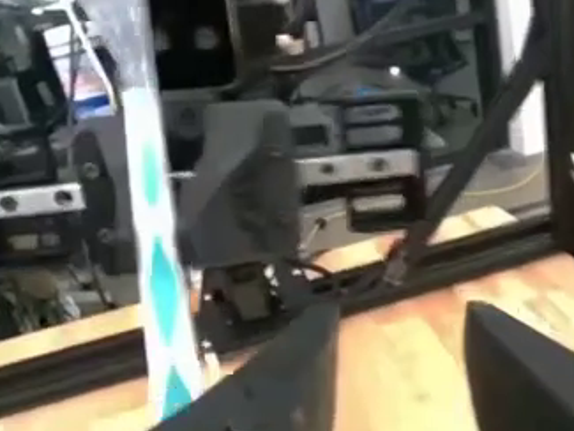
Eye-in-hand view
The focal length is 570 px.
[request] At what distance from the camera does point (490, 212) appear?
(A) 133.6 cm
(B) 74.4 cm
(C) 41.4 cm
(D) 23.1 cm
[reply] B
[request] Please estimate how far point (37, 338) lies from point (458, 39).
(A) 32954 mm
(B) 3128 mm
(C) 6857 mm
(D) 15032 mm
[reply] B
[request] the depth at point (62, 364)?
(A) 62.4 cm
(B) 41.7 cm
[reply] A
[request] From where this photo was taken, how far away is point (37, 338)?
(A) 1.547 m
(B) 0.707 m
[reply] B
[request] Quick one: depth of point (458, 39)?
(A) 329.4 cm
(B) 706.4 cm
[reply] A
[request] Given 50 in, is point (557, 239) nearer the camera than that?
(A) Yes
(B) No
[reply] A
